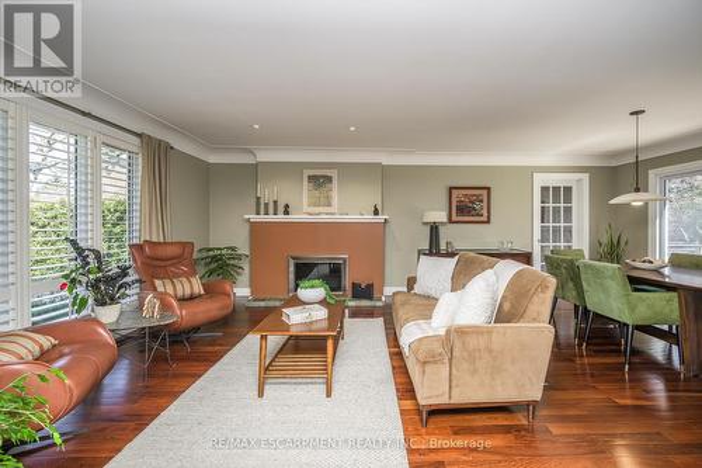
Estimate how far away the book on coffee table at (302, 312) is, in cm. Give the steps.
Endpoints: (281, 317), (327, 310)
Actual span ≈ 36.3 cm
Apparent span = √((327 - 281)² + (317 - 310)²) = 47 px
Focal length ≈ 350 px
Distance from the camera = focal length · actual span / apparent span = 350 · 36.3 / 47 = 270.3 cm
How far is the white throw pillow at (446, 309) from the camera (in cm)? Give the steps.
Endpoints: (453, 291), (437, 328)
Actual span ≈ 28.6 cm
Apparent span = √((453 - 437)² + (328 - 291)²) = 40 px
Distance from the camera = focal length · actual span / apparent span = 350 · 28.6 / 40 = 250.2 cm
